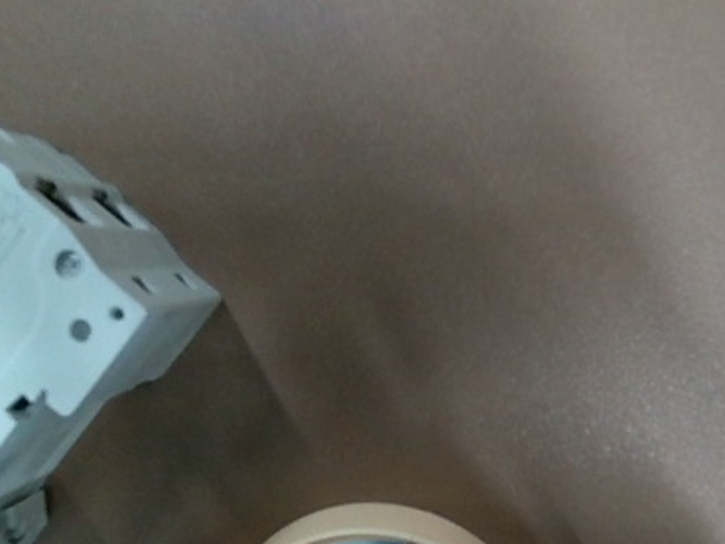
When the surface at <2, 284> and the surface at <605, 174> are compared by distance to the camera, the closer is the surface at <2, 284>.
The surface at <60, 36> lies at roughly 5.7 inches from the camera.
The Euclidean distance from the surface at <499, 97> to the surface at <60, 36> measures 3.1 inches.
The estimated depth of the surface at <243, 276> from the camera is 5.6 inches.
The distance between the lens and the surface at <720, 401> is 5.2 inches.
